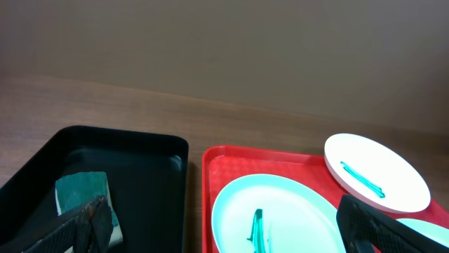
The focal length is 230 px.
### In a horizontally flipped, selfie-style version of this photo, is the sponge on the left or right?
right

### If the camera wanted to lean toward the sponge, which way would it lean, left or right?
left

